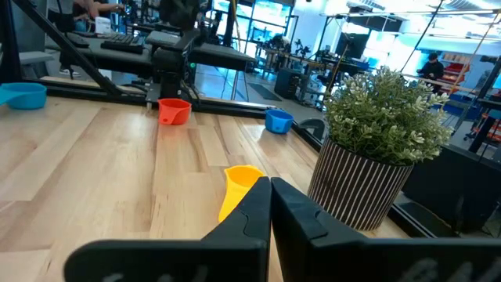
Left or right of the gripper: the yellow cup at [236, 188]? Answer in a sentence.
To center on the yellow cup at [236, 188], the arm must translate left.

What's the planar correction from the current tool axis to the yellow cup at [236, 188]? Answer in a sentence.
The alignment correction needed for the yellow cup at [236, 188] in the gripper frame is 2.9 cm to the left and 13.4 cm down.

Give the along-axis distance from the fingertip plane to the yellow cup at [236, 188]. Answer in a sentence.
Depth-wise, along the approach, the yellow cup at [236, 188] lies in front of the fingers by 22.2 cm.

